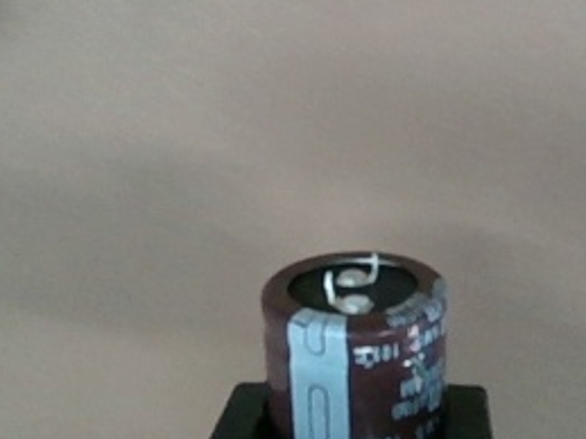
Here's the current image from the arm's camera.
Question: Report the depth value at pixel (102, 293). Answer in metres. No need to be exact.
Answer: 0.23 meters

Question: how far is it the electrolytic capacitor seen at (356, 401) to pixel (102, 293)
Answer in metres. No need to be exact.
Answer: 0.11 meters

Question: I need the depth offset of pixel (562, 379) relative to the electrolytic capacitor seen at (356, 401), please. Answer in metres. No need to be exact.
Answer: 0.09 meters

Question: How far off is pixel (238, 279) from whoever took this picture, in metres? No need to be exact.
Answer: 0.23 meters

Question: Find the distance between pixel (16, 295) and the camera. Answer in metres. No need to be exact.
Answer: 0.23 meters

